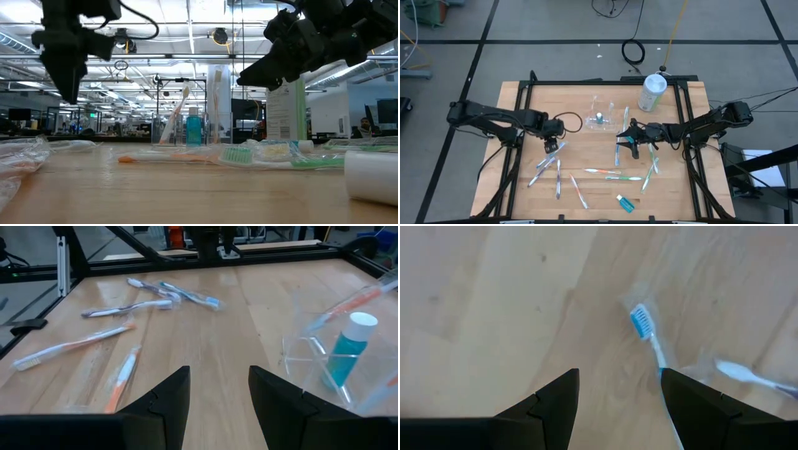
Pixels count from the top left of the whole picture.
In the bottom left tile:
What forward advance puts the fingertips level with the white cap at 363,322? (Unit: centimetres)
Approximately 8.2 cm.
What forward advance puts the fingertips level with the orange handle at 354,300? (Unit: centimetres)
Approximately 13.1 cm.
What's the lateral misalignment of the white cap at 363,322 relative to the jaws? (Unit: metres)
Right 0.139 m.
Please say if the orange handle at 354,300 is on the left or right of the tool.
Right.
